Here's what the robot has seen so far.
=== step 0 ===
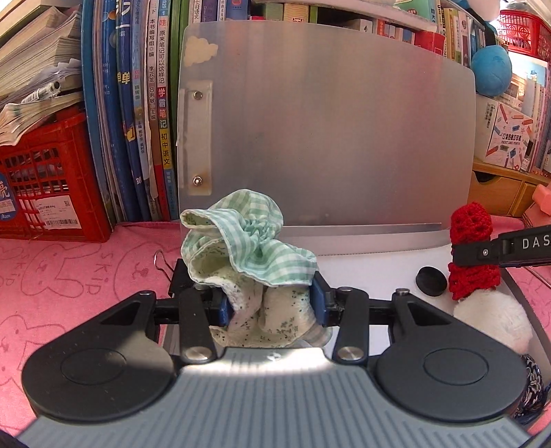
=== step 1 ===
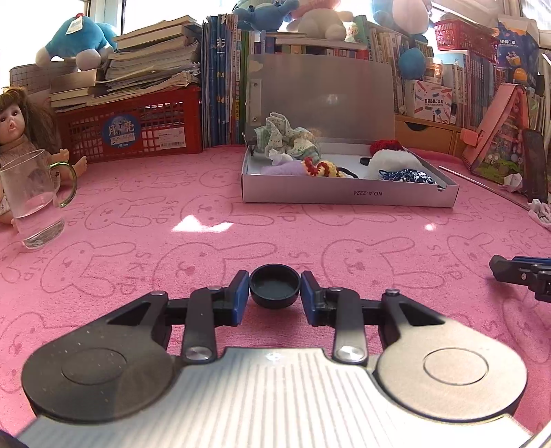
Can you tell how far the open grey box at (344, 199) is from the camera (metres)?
0.298 m
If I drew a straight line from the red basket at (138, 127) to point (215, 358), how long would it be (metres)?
0.548 m
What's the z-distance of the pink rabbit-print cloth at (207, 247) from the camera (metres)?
0.225 m
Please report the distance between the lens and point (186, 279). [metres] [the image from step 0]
0.163 m
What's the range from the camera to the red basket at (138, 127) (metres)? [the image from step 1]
0.473 m
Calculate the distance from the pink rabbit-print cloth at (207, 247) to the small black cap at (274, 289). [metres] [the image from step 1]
0.092 m
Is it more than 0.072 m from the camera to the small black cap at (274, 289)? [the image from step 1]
yep
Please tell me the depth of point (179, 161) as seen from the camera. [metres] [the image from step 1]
0.457 m
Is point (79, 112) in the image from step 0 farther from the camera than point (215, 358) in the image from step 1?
yep
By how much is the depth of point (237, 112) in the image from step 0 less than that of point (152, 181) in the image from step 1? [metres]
0.167 m
